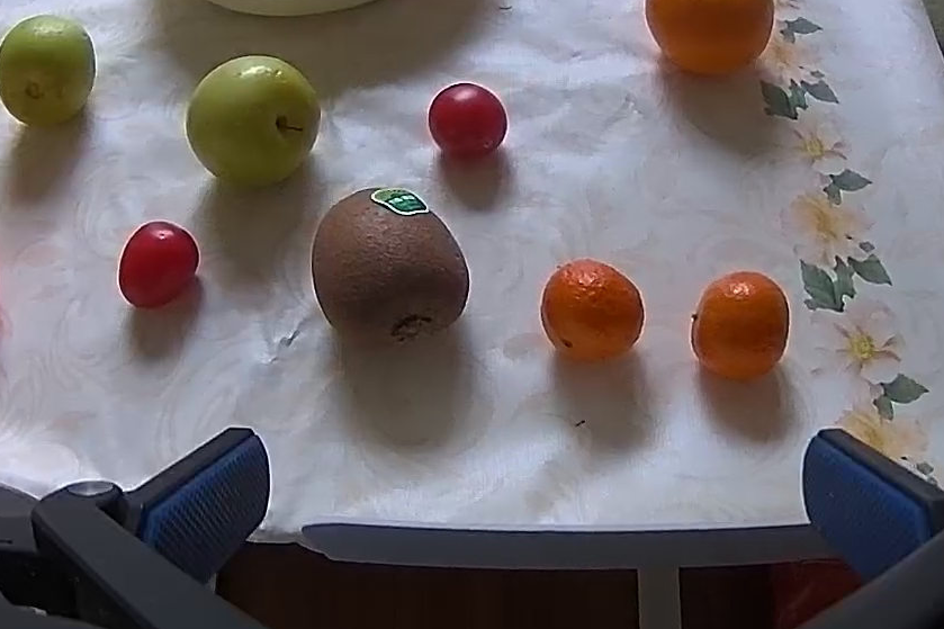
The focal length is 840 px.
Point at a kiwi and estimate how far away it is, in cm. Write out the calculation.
Position in the image: (390, 264)
Opposite edges: (314, 289), (457, 242)
Size in the image = sqrt((457 - 314)^2 + (289 - 242)^2) = 151 px
Real size: about 5.1 cm
Depth = focal length * real size / size in the image = 840 * 5.1 / 151 = 28.4 cm
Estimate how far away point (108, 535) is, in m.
0.076
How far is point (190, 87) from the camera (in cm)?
36.3
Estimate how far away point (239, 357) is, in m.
0.289
